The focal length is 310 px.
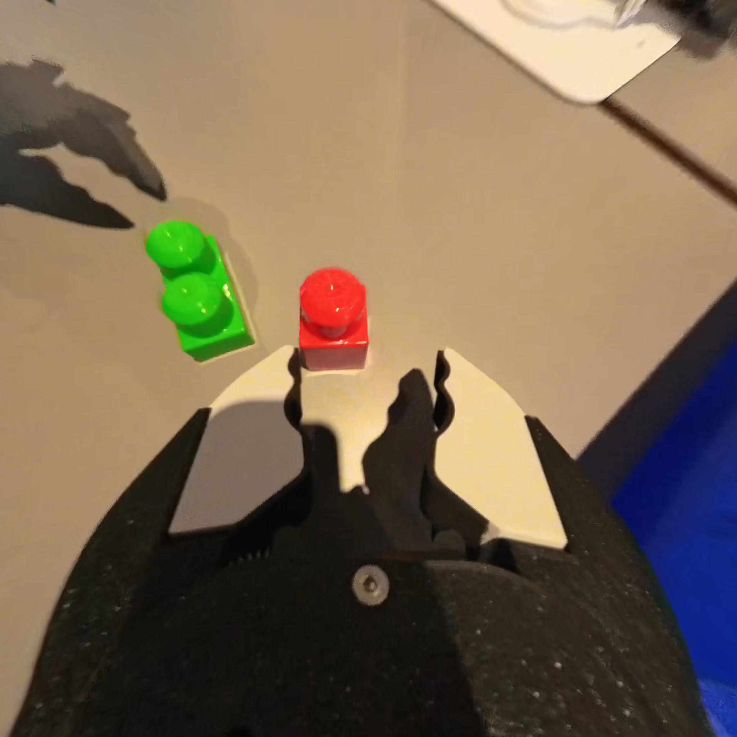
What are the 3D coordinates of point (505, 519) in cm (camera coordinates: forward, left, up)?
(6.2, -2.7, -3.0)

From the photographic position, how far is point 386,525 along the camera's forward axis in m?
0.153

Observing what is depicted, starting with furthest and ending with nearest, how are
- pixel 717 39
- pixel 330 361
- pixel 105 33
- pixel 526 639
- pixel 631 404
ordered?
pixel 717 39
pixel 105 33
pixel 631 404
pixel 330 361
pixel 526 639

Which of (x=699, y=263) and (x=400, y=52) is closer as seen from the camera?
(x=699, y=263)

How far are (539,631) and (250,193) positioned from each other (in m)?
0.245

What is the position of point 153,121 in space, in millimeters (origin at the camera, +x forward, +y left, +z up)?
(217, 151, 173)

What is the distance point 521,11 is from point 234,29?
24.7cm

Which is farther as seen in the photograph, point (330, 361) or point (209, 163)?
point (209, 163)

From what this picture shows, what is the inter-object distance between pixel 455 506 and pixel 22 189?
30.2 cm

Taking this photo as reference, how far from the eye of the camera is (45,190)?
194 mm

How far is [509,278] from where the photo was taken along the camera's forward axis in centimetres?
20.1

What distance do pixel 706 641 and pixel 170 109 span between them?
0.372 meters

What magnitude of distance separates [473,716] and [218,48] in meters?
0.381

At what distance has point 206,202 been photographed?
0.201 m

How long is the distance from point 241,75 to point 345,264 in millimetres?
183

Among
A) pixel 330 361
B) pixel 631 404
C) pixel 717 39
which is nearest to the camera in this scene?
pixel 330 361

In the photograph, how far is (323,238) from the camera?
199 mm

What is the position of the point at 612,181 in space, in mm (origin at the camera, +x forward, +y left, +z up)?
(232, -183, 140)

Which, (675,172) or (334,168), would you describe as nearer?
(334,168)

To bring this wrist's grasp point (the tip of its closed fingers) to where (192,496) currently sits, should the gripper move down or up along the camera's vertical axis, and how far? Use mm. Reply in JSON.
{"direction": "down", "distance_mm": 38}

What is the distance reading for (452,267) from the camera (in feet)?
0.657

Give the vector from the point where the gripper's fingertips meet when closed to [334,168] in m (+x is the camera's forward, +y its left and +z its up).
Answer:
(0.074, 0.023, 0.130)

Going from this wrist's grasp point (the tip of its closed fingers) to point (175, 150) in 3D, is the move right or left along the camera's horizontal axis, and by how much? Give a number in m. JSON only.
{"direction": "left", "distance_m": 0.131}

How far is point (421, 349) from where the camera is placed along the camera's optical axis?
0.182m

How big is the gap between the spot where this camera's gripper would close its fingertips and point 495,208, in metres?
0.154

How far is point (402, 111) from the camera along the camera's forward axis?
0.779 ft

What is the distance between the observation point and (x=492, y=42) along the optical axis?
265mm
